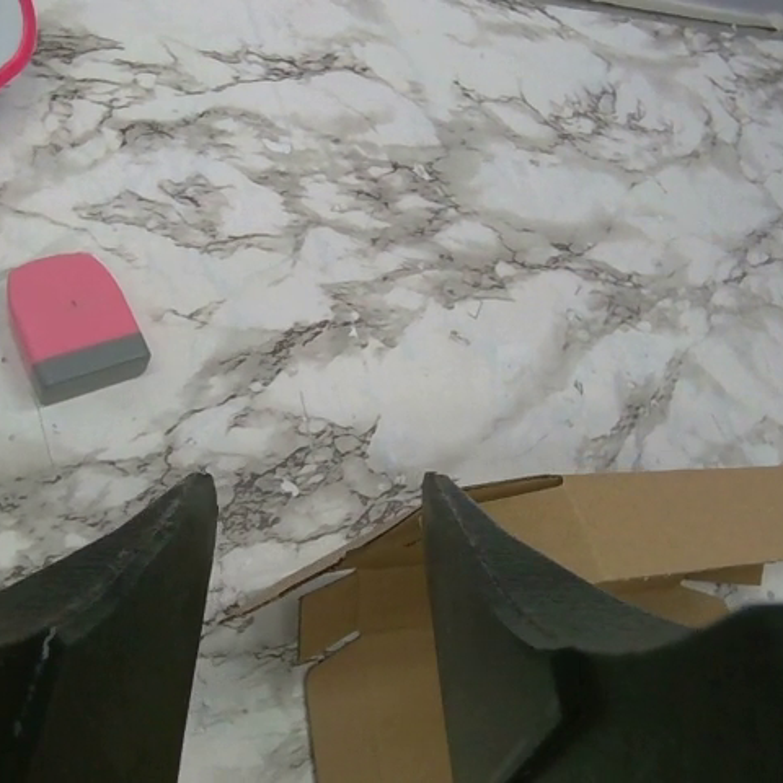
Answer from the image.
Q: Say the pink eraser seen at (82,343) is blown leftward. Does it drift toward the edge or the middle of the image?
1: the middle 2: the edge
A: 2
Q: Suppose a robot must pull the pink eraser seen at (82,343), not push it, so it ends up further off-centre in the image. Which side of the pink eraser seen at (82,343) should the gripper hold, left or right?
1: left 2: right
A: 1
